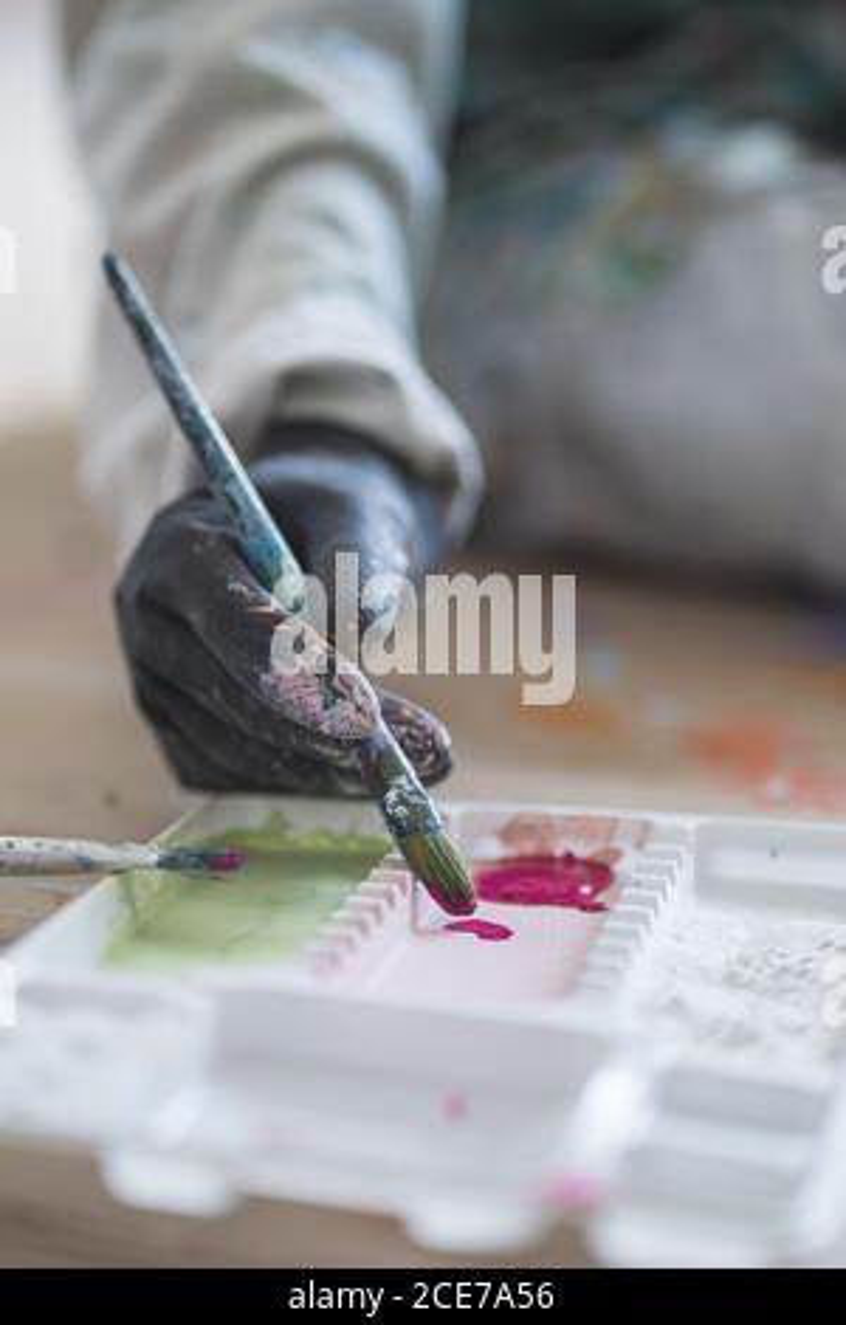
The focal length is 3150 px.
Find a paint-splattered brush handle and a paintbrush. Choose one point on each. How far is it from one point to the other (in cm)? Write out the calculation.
Paint-splattered brush handle: at (210, 444), depth ~ 79.0 cm
Paintbrush: at (289, 587), depth ~ 78.9 cm
Difference across the image ~ 4.1 cm
Depth difference = 79.0 - 78.9 = 0.1 cm
Distance = sqrt(difference across the image**2 + depth difference**2) = sqrt(4.1**2 + 0.1**2) = 4.1 cm
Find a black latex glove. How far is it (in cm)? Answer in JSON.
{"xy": [241, 621], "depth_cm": 78.2}
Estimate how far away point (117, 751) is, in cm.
96.6
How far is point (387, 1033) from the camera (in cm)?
67.4
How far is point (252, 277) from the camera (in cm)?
95.3
